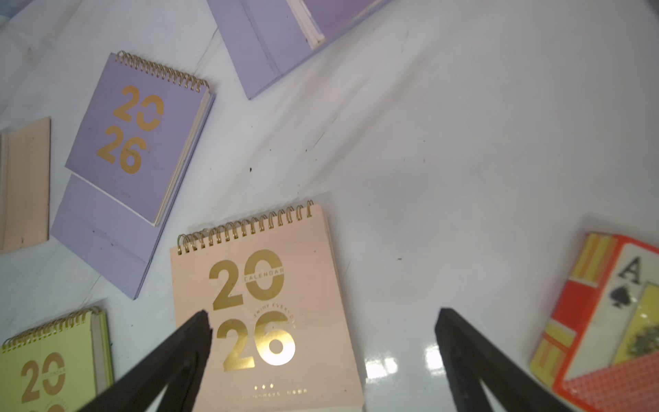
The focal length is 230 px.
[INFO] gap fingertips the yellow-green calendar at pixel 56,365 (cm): 31.3
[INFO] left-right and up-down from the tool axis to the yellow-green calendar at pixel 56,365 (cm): 26.4 left, 15.3 down
